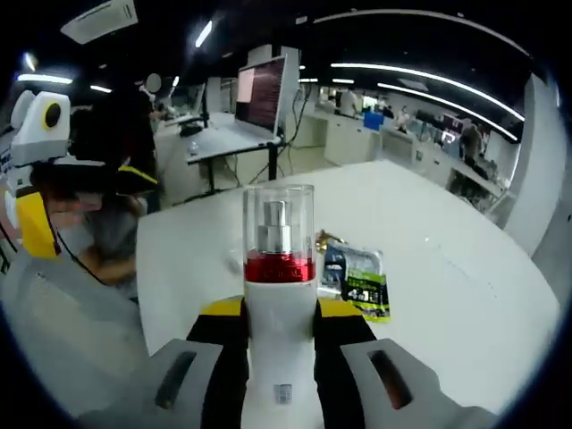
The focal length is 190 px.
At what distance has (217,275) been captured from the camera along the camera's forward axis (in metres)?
0.286

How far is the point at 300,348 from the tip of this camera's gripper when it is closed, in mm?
46

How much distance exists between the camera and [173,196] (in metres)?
1.614

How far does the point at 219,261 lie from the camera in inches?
12.33

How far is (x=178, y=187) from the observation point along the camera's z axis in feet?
5.323

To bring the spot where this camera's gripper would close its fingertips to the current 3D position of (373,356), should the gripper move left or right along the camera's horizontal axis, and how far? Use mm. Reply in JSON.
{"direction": "right", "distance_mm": 22}

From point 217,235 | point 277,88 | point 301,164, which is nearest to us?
point 217,235

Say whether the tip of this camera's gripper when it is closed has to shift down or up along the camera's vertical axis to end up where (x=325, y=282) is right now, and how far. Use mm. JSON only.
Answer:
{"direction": "down", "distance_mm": 52}

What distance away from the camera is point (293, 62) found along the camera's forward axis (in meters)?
3.440

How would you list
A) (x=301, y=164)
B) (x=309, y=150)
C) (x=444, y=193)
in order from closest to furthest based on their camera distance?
1. (x=444, y=193)
2. (x=301, y=164)
3. (x=309, y=150)

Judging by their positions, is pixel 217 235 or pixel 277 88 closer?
pixel 217 235

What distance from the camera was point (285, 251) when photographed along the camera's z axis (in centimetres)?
8.9

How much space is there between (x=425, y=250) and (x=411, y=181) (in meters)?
0.504

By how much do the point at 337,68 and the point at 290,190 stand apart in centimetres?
583.4

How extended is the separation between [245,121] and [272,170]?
221mm

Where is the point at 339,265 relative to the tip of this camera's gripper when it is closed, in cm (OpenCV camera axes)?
(8.6, 3.2, 18.3)

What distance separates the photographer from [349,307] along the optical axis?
3.57 inches

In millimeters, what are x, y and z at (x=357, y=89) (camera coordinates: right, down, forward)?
(2120, -3566, 4211)

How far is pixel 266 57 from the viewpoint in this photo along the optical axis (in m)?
3.031

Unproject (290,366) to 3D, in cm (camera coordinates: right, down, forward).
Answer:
(0.4, 8.4, 8.0)

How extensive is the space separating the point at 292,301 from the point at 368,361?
49 mm

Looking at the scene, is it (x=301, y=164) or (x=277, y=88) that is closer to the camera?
(x=277, y=88)

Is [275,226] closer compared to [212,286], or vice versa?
[275,226]

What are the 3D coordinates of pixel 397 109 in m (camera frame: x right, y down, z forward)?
(3.206, -2.980, 4.003)

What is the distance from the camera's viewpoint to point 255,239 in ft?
0.303

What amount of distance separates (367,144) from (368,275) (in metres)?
2.381
